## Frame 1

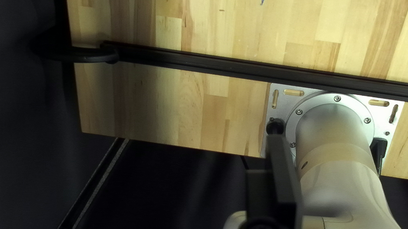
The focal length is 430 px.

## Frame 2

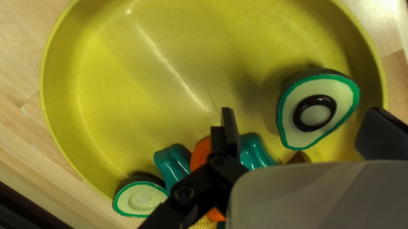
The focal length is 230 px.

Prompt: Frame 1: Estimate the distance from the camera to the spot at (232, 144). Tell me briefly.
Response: 65.7 centimeters or so.

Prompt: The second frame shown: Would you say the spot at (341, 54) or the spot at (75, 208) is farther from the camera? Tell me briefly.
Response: The spot at (75, 208).

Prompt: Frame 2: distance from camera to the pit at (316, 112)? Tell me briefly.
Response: It's about 14.6 centimeters away.

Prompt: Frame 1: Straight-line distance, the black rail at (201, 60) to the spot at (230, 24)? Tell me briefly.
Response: Roughly 6.3 centimeters in a straight line.

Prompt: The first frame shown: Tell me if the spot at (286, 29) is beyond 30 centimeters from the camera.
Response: yep

